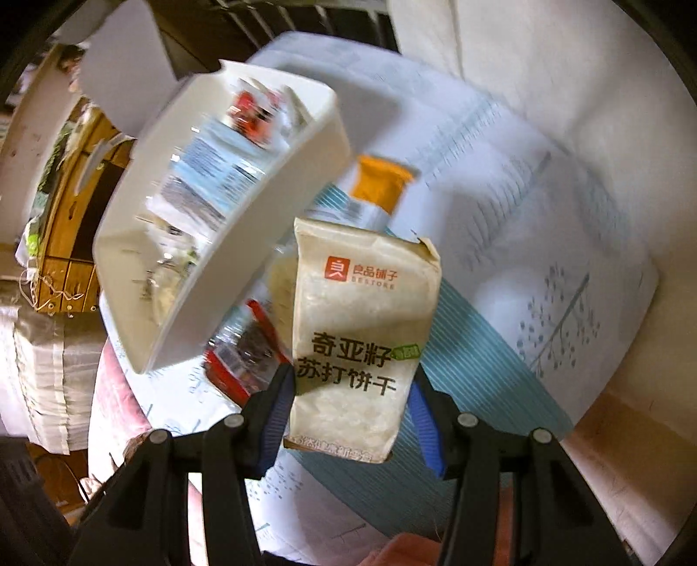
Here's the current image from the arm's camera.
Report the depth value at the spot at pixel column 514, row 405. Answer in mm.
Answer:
About 197 millimetres from the camera.
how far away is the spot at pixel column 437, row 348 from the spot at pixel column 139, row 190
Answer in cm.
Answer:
I'd say 43.9 centimetres.
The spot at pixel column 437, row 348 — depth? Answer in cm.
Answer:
The spot at pixel column 437, row 348 sits about 21.9 centimetres away.
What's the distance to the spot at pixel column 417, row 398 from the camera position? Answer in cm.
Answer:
About 10.1 centimetres.
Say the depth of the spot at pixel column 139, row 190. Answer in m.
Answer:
That's 0.281 metres.
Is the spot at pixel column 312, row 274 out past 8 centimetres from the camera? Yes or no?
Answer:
yes
